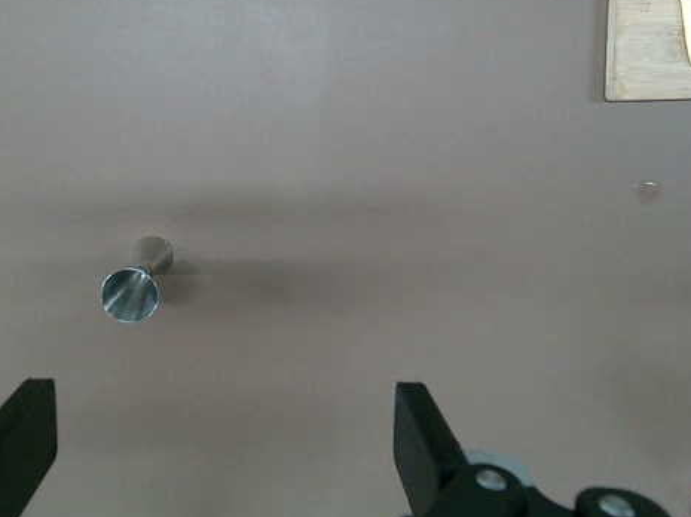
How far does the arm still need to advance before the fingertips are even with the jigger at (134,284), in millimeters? The jigger at (134,284): 319mm.
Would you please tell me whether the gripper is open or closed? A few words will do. It is open.
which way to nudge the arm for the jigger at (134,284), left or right Looks like left.
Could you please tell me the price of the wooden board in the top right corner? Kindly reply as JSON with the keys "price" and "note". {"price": null, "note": "The price can't be told from the photo."}
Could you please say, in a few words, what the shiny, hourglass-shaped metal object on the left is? A metal jigger.
